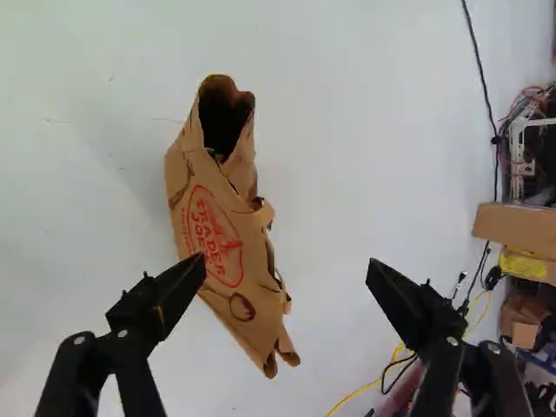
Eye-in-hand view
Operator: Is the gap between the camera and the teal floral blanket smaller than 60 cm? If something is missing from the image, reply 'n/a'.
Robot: n/a
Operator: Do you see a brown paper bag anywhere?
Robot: Yes.
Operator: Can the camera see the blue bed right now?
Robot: No.
